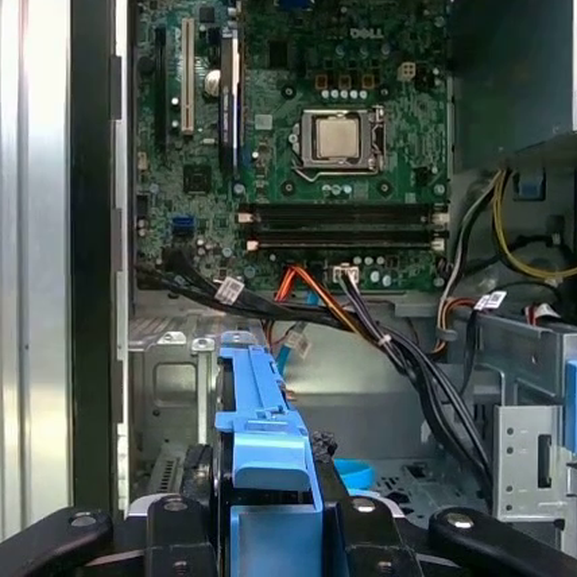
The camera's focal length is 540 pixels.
Considering the location of the motherboard @ x=290, y=112, what displacement along the camera's left/right, up/down and forward/back would the CPU socket @ x=341, y=139 need to reach it?
(A) left 1.5 in; down 0.9 in; forward 0.2 in
(B) left 1.5 in; up 0.9 in; forward 0.2 in
(C) right 1.5 in; up 0.9 in; forward 0.2 in
(D) right 1.5 in; down 0.9 in; forward 0.2 in
(B)
Is the measured width of the CPU socket above 4 in?
(A) Yes
(B) No
(B)
